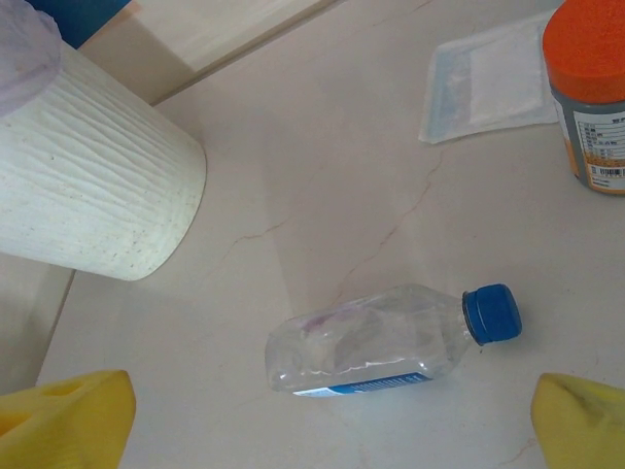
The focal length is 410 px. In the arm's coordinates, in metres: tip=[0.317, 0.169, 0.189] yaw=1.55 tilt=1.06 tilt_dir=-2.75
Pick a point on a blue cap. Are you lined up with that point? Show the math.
Blue cap: pixel (490, 309)
Where the gripper would land, going straight down: (516, 424)
Offset right in the picture ≈ 0.006 m (measured parallel to the ground, though from here the point appears left of the landing spot)
Offset up in the picture ≈ 0.054 m
Picture right, in the arm's axes = (cos(yaw), sin(yaw)) = (cos(1.55), sin(1.55)) = (0.021, 1.000)
Picture up, in the arm's axes = (-sin(yaw), cos(yaw)) = (-1.000, 0.021)
Move = offset right · picture right + offset up · picture up = 0.006 · (0.021, 1.000) + 0.054 · (-1.000, 0.021) = (-0.054, 0.007) m
Goal = tip + move = (0.317, 0.169) + (-0.054, 0.007) = (0.263, 0.176) m
Length of the move = √((-0.054)² + 0.007²) = 0.054 m
Lined up (within 0.02 m)? 0.054 ≥ 0.02, so no
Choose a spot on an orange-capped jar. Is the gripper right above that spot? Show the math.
Orange-capped jar: pixel (600, 43)
Where the gripper would land, going straight down: (516, 424)
Offset right in the picture ≈ 0.081 m
Offset up in the picture ≈ 0.131 m
Picture right, in the arm's axes = (cos(yaw), sin(yaw)) = (cos(1.55), sin(1.55)) = (0.021, 1.000)
Picture up, in the arm's axes = (-sin(yaw), cos(yaw)) = (-1.000, 0.021)
Move = offset right · picture right + offset up · picture up = 0.081 · (0.021, 1.000) + 0.131 · (-1.000, 0.021) = (-0.129, 0.084) m
Goal = tip + move = (0.317, 0.169) + (-0.129, 0.084) = (0.188, 0.253) m
Length of the move = √((-0.129)² + 0.084²) = 0.154 m
Lined up (within 0.02 m)? 0.154 ≥ 0.02, so no
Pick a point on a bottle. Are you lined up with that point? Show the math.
Bottle: pixel (404, 335)
Where the gripper would land, going straight down: (516, 424)
Offset right in the picture ≈ -0.042 m
Offset up in the picture ≈ 0.045 m
Picture right, in the arm's axes = (cos(yaw), sin(yaw)) = (cos(1.55), sin(1.55)) = (0.021, 1.000)
Picture up, in the arm's axes = (-sin(yaw), cos(yaw)) = (-1.000, 0.021)
Move = offset right · picture right + offset up · picture up = -0.042 · (0.021, 1.000) + 0.045 · (-1.000, 0.021) = (-0.046, -0.041) m
Goal = tip + move = (0.317, 0.169) + (-0.046, -0.041) = (0.271, 0.128) m
Length of the move = √((-0.046)² + (-0.041)²) = 0.062 m
Lined up (within 0.02 m)? 0.062 ≥ 0.02, so no
